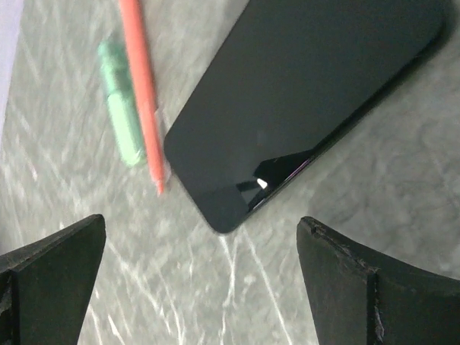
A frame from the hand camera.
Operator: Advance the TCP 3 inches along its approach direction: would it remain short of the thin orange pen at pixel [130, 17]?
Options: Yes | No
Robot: Yes
